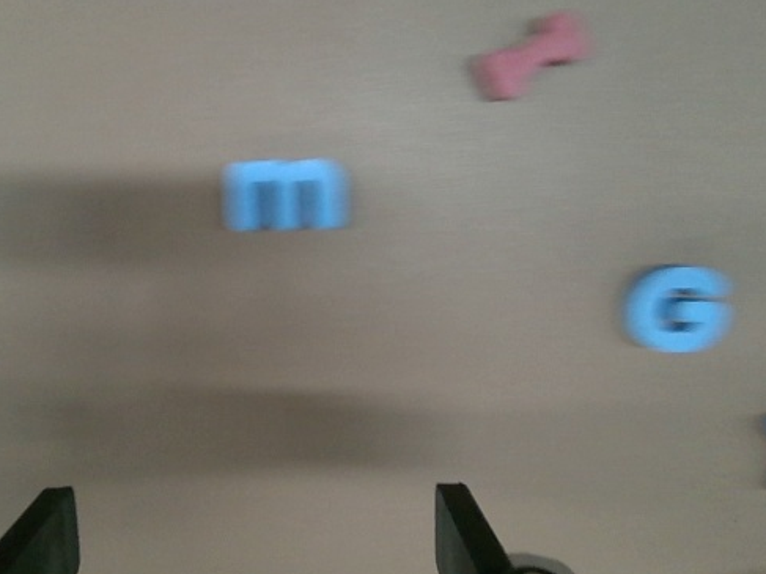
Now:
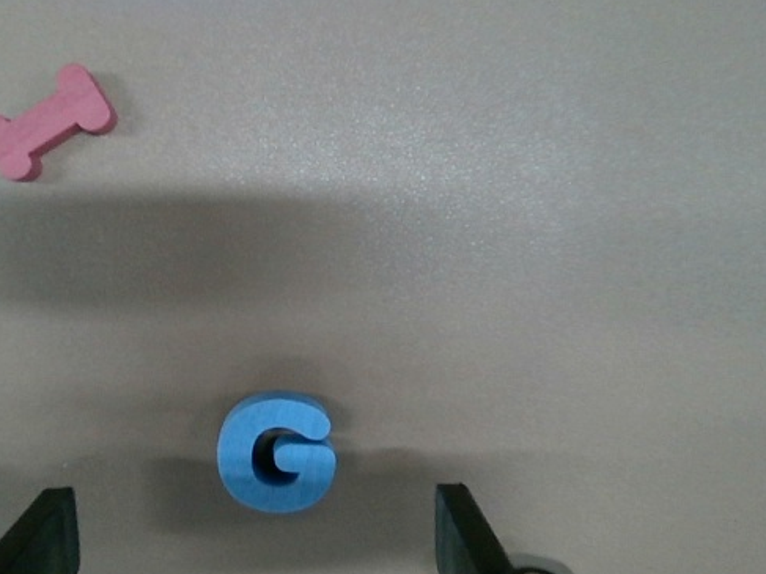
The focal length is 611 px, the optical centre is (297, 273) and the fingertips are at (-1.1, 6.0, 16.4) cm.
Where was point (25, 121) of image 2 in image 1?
[517, 55]
